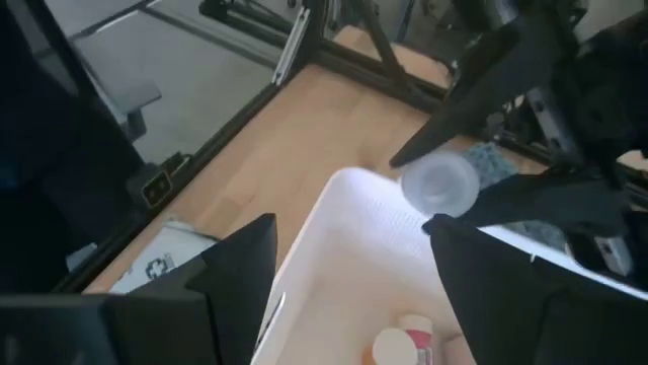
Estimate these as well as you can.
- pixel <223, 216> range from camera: 18.4in
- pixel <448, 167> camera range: 6.1in
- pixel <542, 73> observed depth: 5.6in
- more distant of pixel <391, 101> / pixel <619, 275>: pixel <391, 101>
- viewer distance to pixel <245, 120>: 22.9in
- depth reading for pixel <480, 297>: 3.1in
